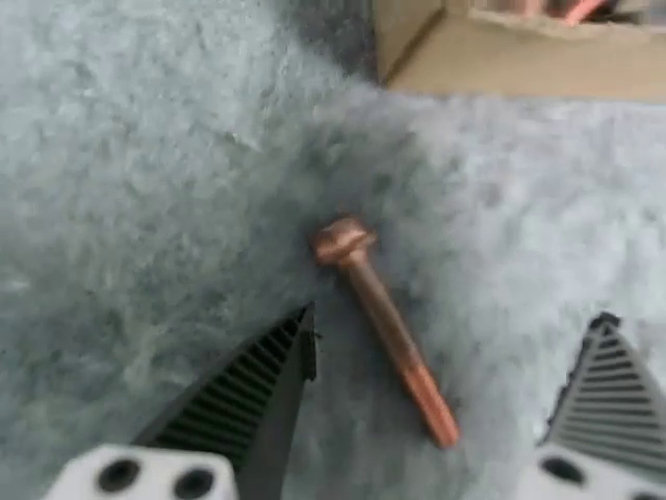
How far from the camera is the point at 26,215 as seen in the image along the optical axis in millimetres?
125

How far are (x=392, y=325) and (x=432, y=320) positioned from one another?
0.018 metres

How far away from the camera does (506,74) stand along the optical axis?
0.467 ft

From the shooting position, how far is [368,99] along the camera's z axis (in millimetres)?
154

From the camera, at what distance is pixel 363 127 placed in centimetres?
15.2

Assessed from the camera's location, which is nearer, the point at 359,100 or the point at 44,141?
the point at 44,141

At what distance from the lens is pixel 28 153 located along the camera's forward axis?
0.417ft

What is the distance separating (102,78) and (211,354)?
84mm

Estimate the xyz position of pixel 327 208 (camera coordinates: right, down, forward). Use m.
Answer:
(-0.002, -0.013, 0.145)

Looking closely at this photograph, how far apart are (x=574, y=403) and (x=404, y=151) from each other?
3.61 inches

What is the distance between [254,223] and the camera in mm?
139

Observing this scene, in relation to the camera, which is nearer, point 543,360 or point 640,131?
point 543,360

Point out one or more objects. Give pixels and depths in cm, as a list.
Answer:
- bare bolt (383, 329): 13.8 cm

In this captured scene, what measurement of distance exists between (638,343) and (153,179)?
17.1cm

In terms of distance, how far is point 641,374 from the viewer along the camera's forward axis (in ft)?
0.319

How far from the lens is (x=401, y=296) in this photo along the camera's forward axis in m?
0.147

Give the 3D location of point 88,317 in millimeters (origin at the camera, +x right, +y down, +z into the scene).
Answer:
(-65, 18, 126)

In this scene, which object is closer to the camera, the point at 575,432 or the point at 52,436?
the point at 575,432
